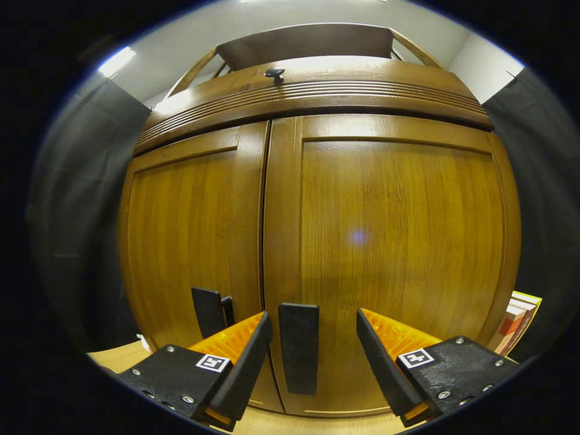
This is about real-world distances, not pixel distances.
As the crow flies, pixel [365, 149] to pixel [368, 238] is 9.4 centimetres.
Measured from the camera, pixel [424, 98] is 15.2 centimetres away.
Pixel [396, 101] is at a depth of 16.0 centimetres.
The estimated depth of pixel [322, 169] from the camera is 17.2 centimetres.
